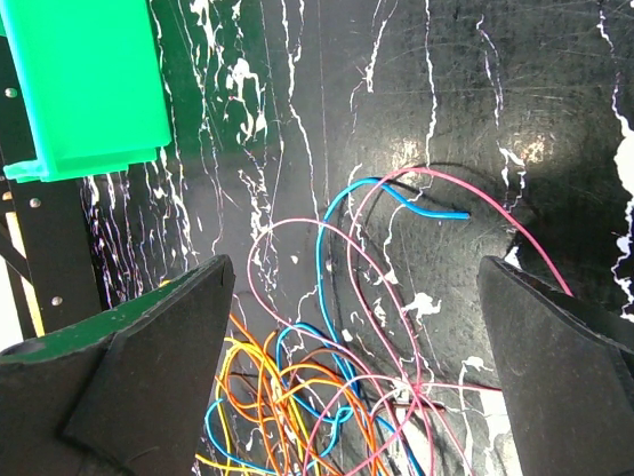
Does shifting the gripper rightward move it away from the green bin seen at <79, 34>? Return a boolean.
True
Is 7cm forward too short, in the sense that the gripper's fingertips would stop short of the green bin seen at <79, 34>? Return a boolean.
True
